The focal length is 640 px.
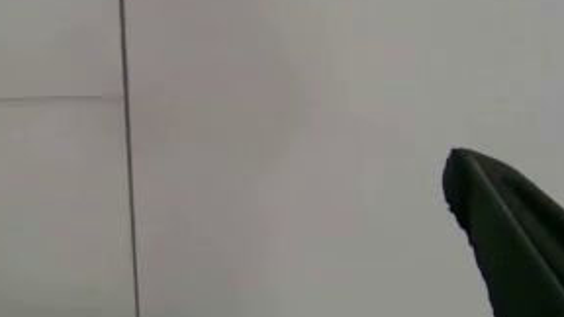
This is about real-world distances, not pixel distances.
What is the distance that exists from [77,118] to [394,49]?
17.2 centimetres

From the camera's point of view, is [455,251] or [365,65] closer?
[365,65]

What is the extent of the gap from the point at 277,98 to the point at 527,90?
0.465 ft

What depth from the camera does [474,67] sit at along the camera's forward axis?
1.214 ft

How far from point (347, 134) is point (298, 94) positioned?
0.05 m

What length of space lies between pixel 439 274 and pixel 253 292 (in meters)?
0.14

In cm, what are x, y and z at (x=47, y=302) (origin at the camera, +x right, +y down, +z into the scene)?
(-17.5, 10.9, 45.6)

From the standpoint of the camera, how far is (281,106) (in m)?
0.36

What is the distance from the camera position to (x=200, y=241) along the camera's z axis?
0.43m

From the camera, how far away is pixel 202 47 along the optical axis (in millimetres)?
326

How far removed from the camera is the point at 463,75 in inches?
14.64

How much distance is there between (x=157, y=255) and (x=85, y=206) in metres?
0.07

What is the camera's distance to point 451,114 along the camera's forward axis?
0.39m

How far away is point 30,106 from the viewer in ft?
1.08

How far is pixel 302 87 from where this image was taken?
0.36 m

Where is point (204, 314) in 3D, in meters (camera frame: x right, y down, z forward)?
(-0.061, 0.123, 0.499)

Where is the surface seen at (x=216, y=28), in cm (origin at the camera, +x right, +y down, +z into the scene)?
(-3.3, -6.4, 31.9)

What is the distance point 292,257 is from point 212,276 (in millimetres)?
60

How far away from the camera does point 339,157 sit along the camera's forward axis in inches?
15.80

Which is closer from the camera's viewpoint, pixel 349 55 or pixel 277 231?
pixel 349 55

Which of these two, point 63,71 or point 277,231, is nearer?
point 63,71
